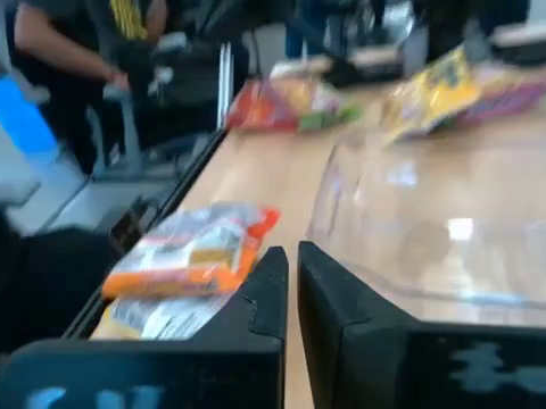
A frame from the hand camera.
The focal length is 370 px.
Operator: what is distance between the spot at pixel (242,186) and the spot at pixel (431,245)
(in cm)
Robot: Just about 24.5 centimetres.
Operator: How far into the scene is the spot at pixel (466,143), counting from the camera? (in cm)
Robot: Depth: 46.4 centimetres.
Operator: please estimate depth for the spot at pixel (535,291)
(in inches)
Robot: It's about 11.6 inches away.
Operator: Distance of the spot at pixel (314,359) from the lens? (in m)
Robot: Depth: 0.081 metres.
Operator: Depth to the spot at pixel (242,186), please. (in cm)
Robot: 49.7 centimetres from the camera.
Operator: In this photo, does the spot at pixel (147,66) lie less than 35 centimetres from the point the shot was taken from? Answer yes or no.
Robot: No
